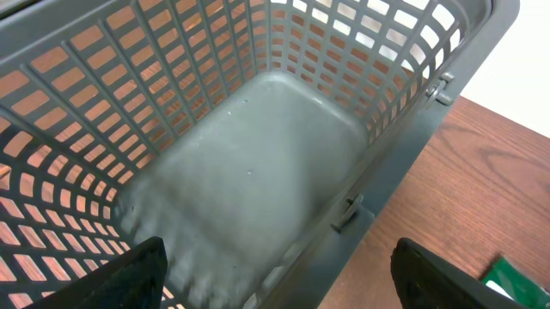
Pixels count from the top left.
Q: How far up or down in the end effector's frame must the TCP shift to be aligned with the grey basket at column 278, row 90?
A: down: 0.043 meters
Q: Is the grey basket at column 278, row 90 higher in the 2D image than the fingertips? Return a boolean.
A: true
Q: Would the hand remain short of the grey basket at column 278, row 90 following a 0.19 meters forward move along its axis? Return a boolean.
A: true
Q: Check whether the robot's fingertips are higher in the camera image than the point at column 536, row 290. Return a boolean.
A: true
